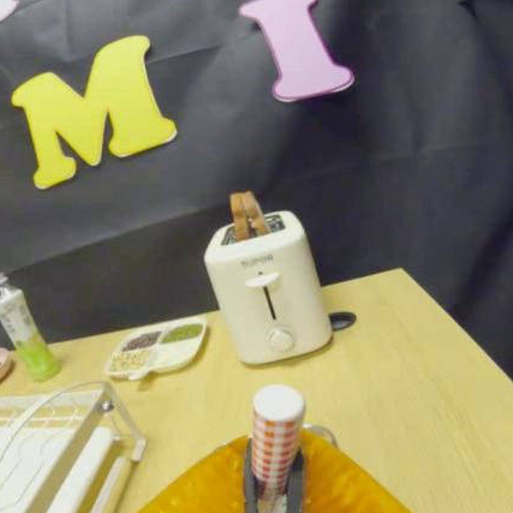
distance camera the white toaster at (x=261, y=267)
40.4 cm

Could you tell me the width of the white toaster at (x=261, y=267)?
11.3 cm

